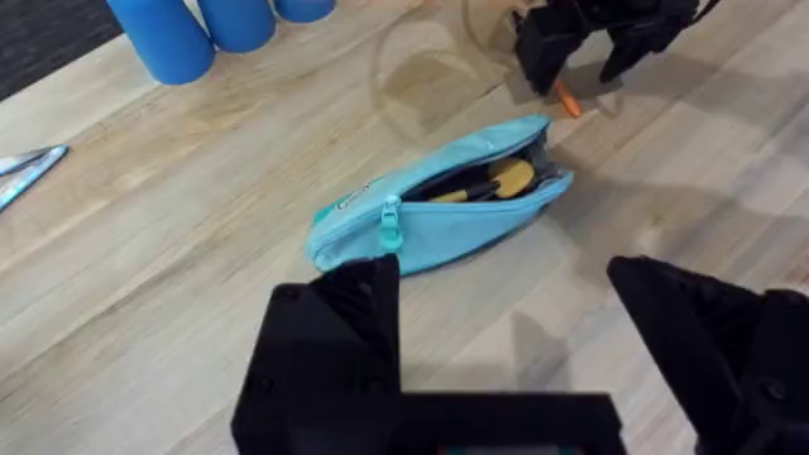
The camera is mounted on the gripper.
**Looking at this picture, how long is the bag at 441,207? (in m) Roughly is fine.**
roughly 0.23 m

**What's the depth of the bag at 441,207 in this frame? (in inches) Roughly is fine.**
roughly 14 in

